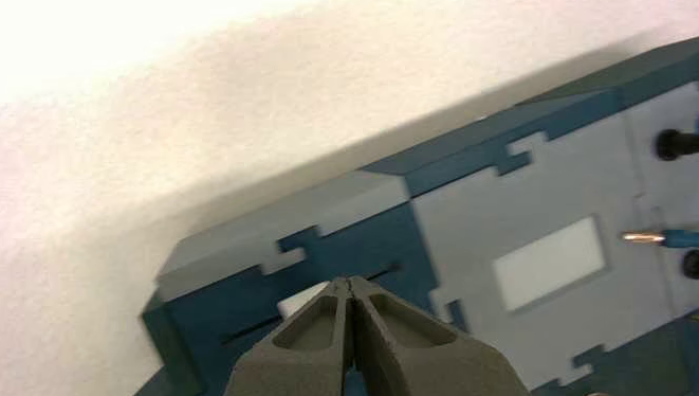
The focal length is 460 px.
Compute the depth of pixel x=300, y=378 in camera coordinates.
0.075 meters
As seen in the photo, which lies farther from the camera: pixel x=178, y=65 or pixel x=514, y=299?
pixel x=178, y=65
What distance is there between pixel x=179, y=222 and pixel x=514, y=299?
0.169 meters
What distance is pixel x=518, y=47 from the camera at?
0.277 meters
